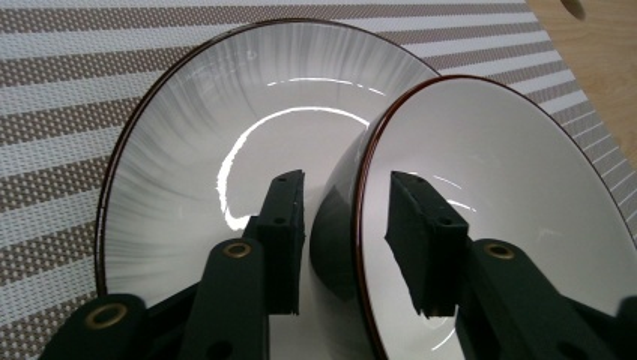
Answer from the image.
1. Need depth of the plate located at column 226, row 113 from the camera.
5.2 inches
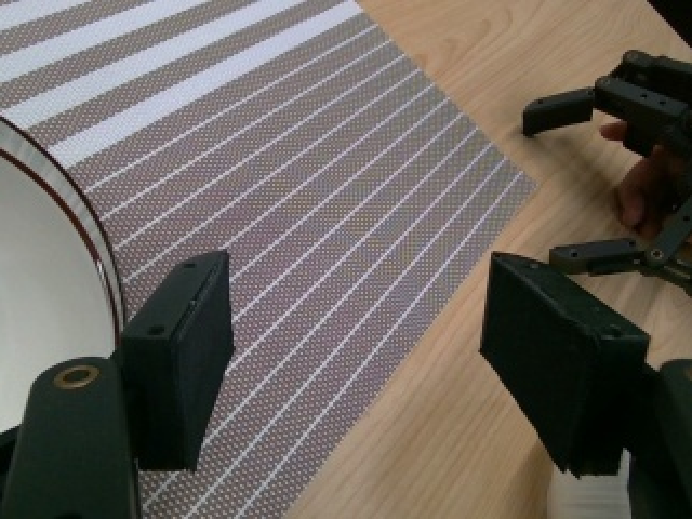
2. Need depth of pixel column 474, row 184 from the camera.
10.7 inches
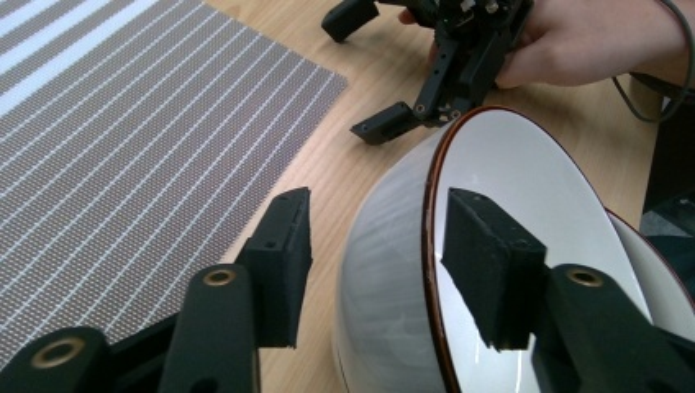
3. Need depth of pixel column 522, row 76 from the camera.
9.3 inches
